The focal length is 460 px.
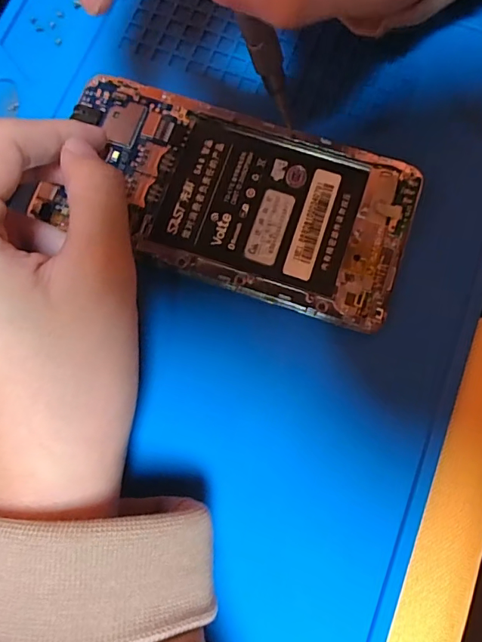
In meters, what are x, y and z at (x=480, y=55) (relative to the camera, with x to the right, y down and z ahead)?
(0.103, -0.114, 0.196)

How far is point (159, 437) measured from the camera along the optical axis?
16.4 centimetres

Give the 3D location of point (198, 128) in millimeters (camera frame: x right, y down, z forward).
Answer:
(-17, -78, 184)

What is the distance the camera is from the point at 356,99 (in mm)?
192

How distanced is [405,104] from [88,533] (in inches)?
7.65

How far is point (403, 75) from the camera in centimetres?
19.4

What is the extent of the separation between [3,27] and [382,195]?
0.176 metres

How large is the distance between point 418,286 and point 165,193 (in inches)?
4.09

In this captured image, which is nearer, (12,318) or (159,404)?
(12,318)

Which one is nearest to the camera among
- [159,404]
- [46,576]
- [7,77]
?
[46,576]

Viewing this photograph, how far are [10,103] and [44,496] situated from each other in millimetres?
161

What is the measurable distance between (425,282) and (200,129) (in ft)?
0.353

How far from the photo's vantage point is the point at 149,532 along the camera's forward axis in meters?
0.113

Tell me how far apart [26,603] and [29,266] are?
0.082 meters

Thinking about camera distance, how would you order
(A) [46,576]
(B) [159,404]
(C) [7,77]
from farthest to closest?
1. (C) [7,77]
2. (B) [159,404]
3. (A) [46,576]

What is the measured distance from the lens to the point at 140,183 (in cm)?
17.5

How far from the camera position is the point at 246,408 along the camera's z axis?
171mm

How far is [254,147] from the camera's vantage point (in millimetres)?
183

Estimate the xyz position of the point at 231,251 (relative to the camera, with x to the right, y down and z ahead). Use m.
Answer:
(-0.004, -0.027, 0.174)

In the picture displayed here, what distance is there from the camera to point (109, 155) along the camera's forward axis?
0.178 m

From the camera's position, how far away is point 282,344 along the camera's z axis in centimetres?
17.4

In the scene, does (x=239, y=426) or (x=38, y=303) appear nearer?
(x=38, y=303)

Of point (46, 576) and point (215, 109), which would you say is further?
point (215, 109)
